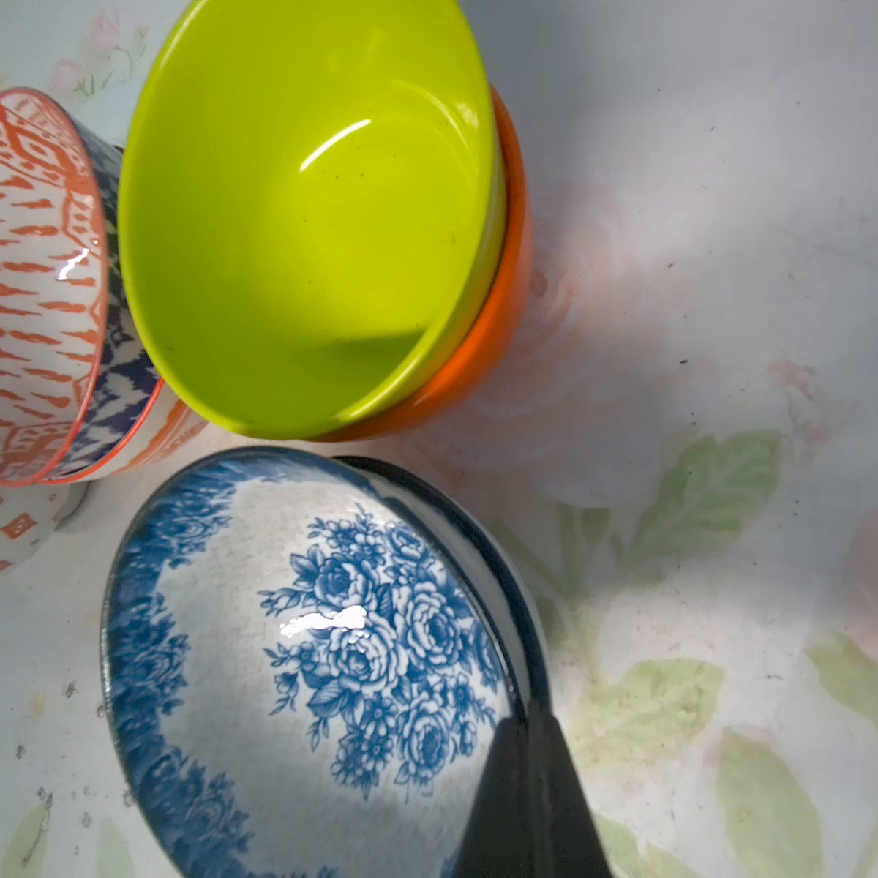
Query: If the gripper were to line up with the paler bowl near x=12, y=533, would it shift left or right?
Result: left
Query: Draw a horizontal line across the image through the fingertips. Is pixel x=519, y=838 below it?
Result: yes
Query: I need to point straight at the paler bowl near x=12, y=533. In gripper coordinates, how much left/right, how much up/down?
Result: left 0.212 metres; down 0.032 metres
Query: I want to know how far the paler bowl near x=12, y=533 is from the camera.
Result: about 0.206 metres
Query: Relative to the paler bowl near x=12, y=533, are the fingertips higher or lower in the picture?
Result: lower
